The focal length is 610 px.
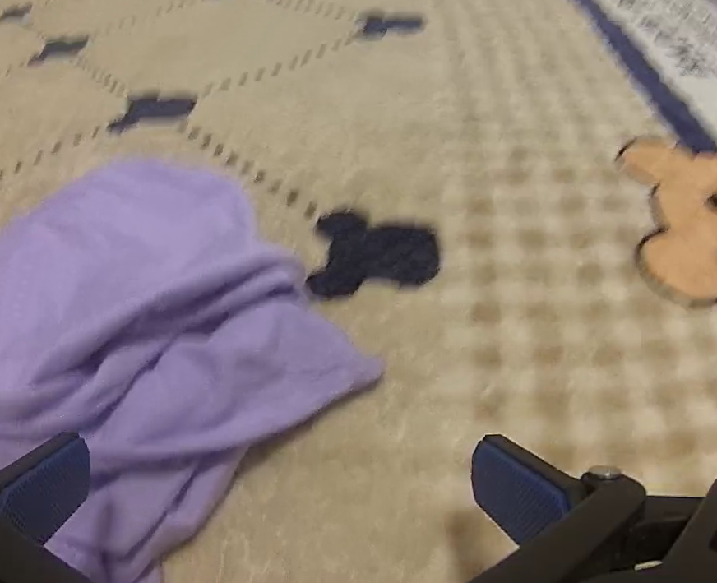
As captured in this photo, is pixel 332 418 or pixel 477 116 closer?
pixel 332 418

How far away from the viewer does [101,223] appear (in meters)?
0.230

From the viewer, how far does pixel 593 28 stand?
1.528 ft

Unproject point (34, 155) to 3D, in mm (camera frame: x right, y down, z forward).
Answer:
(-213, -92, 360)

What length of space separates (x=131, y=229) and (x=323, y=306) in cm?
8.4

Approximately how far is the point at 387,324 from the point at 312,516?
0.086 meters

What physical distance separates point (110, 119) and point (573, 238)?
0.306 m

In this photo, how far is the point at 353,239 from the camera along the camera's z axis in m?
0.283

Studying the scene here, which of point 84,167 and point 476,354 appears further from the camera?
point 84,167

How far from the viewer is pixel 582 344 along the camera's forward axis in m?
0.233

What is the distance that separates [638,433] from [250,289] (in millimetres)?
148

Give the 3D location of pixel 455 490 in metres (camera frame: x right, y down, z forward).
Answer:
(0.033, 0.065, 0.194)

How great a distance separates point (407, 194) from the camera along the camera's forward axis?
0.304m

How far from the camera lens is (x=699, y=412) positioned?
205 mm

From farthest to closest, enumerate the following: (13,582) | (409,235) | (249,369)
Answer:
1. (409,235)
2. (249,369)
3. (13,582)

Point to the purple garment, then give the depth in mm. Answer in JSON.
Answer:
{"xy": [124, 326], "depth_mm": 177}

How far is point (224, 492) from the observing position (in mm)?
192

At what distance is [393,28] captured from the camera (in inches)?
18.58
